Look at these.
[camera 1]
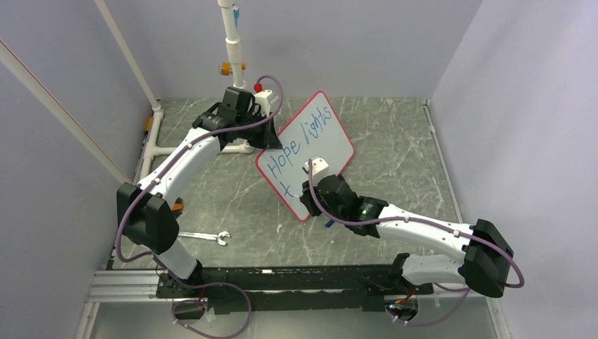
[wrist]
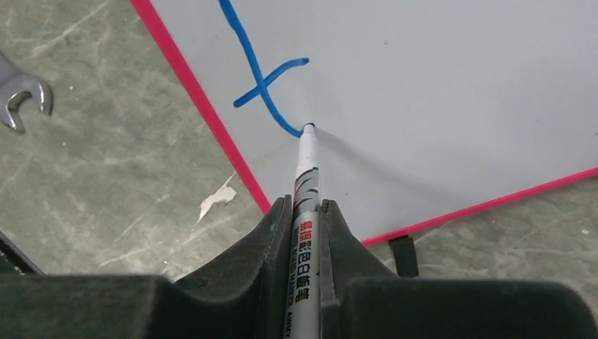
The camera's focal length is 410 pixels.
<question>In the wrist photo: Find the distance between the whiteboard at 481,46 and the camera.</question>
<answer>That's 16.5 centimeters.</answer>
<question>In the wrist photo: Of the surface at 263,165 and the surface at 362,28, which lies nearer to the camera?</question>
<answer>The surface at 362,28 is closest.</answer>
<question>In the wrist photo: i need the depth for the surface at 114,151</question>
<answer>About 31.2 centimeters.</answer>
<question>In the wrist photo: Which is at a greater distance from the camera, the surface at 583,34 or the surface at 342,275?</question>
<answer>That would be the surface at 583,34.</answer>
